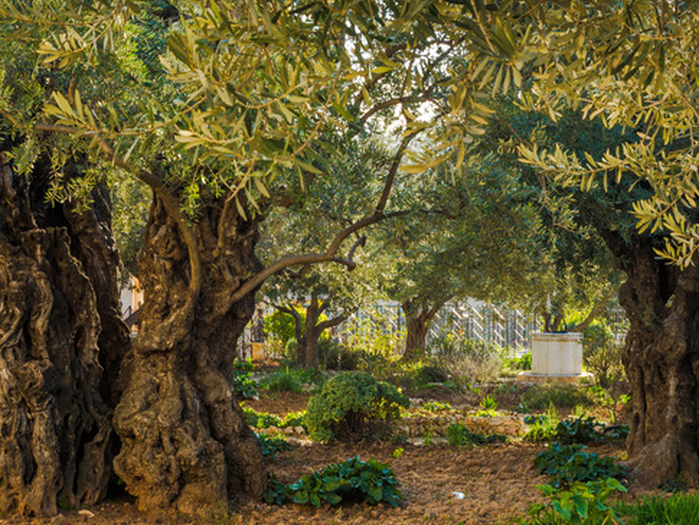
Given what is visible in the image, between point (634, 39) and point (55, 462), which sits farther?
point (55, 462)

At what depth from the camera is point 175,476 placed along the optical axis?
20.7 ft

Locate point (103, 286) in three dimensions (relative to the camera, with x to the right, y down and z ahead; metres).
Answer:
(-2.17, 0.21, 7.39)

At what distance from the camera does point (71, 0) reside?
7.84ft

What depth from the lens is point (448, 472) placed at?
8273 mm

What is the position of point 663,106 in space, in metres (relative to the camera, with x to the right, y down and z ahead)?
(1.06, -0.53, 2.84)

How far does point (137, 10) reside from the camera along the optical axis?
6.92 feet

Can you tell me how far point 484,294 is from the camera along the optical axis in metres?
13.4

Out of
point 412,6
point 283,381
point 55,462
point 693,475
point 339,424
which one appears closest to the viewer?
point 412,6

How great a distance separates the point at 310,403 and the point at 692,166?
7.39 metres

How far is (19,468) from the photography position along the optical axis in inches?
240

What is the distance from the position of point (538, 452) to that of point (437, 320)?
1294 cm

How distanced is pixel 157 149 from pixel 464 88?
3.75 metres

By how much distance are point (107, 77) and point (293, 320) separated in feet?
46.1

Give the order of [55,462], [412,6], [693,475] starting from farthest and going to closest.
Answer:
[693,475]
[55,462]
[412,6]

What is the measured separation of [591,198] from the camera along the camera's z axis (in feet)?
24.2

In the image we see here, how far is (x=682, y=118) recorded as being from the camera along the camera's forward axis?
2821 mm

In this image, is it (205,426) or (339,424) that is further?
(339,424)

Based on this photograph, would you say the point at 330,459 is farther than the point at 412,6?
Yes

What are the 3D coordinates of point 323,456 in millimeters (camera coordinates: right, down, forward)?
(-275, 2044, 8882)

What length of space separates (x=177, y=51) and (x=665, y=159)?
220 centimetres

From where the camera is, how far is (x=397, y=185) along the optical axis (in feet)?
27.3

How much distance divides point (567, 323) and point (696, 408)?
12247 mm
